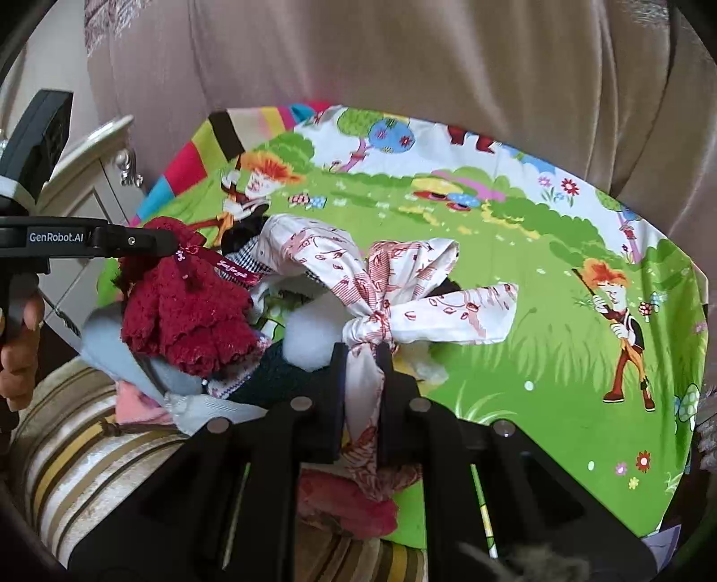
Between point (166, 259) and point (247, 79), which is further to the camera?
point (247, 79)

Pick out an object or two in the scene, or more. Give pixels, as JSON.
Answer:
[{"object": "striped cushion", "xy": [90, 457]}]

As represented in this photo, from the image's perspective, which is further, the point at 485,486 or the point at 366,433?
the point at 366,433

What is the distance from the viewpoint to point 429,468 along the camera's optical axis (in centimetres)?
5.4

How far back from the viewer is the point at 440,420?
0.232 feet

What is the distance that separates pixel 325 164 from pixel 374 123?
15.5 centimetres

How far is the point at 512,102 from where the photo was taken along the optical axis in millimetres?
373

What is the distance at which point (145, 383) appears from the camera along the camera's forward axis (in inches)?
5.07

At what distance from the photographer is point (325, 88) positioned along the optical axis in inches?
20.04

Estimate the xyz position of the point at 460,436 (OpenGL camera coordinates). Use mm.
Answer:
(27, -43, -63)

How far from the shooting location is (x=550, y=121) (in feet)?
1.181

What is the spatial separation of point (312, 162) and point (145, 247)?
0.422 metres

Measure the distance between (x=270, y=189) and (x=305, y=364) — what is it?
0.344 metres

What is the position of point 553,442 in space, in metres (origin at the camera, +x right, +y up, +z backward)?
(0.173, -0.149, -0.171)

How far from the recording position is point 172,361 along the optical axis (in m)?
0.127

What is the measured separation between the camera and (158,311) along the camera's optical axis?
0.134 meters

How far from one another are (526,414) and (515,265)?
19.5cm

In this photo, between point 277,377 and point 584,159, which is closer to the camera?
point 277,377
